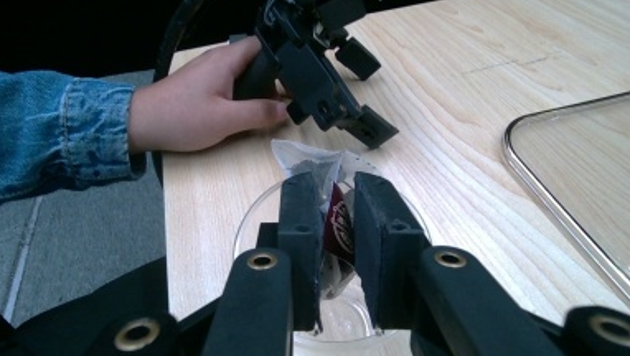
<question>Need the farther of the spot at (0,274) and the lid at pixel (550,195) from the camera.</question>
<answer>The spot at (0,274).</answer>
<question>How far away from the viewer does the spot at (434,86) sit?</question>
<answer>33.7 centimetres.</answer>
<question>From the camera, how far is the spot at (579,266)?</question>
<answer>21.7 centimetres.</answer>
<question>Checking: how far is the spot at (512,355) from my camera right now?</question>
<answer>4.9 centimetres.</answer>
<question>In this picture, how far from the camera is the spot at (78,238)?</question>
<answer>100.4 centimetres.</answer>
<question>how far away is the spot at (289,231) from the camera in this shot</question>
<answer>7.6 centimetres.</answer>
<question>How far does the spot at (299,239) lie from the point of view of this shot?</question>
<answer>7.5 centimetres.</answer>
<question>Report the point-to-point distance between the spot at (579,266) and the lid at pixel (550,195).</question>
<answer>5.1 centimetres.</answer>
